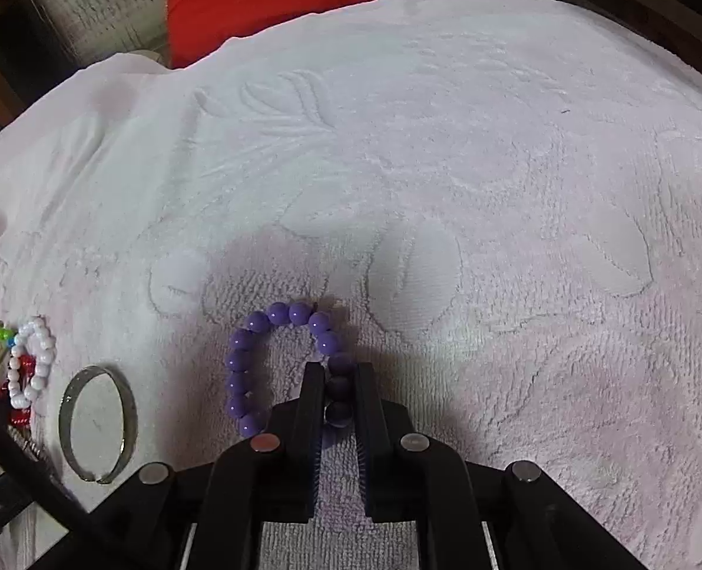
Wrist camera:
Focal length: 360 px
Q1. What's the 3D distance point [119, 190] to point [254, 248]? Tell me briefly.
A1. Roughly 173 mm in a straight line.

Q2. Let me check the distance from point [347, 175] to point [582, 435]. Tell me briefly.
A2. About 160 mm.

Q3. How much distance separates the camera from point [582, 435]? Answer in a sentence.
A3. The camera is 102 mm from point [582, 435].

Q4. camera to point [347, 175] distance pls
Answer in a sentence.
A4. I'd estimate 181 mm.

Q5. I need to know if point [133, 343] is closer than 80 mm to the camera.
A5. no

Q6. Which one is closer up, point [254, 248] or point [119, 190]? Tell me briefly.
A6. Looks like point [254, 248].

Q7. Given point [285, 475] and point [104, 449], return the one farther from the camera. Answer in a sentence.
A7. Point [104, 449], it's more distant.

